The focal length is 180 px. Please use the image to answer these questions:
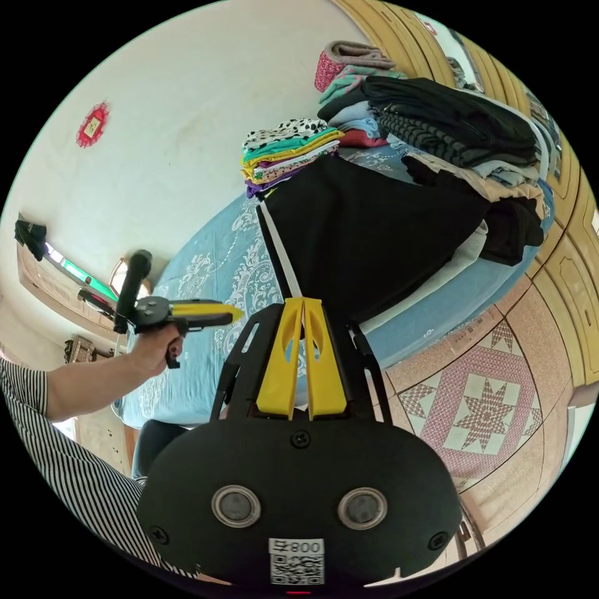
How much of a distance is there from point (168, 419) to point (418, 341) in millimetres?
746

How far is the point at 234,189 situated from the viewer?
730 mm

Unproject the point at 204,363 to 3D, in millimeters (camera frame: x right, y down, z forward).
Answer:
(-237, 142, 377)

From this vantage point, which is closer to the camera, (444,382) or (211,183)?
(444,382)

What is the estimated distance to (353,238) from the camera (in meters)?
0.219

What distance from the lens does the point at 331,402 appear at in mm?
61

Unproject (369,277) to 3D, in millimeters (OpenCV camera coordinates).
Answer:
(81, -32, 198)

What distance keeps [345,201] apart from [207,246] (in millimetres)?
641

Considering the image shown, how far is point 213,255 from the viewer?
1.989 ft

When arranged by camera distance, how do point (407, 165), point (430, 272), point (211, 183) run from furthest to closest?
point (211, 183)
point (407, 165)
point (430, 272)

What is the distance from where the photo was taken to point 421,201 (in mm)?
192

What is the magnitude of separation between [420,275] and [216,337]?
1.401 feet

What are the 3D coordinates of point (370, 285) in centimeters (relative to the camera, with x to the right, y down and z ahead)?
(8.2, -2.3, 19.7)

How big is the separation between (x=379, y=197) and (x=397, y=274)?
0.133m

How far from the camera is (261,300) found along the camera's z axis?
0.370 m

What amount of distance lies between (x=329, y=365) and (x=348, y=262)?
16.4 cm

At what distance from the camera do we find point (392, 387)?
599 millimetres

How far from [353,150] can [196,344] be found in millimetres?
828

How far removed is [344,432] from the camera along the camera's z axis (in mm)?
46

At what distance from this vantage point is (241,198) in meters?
0.726

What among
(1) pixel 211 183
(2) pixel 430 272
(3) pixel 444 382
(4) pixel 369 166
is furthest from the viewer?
(1) pixel 211 183

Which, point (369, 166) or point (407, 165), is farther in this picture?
point (369, 166)
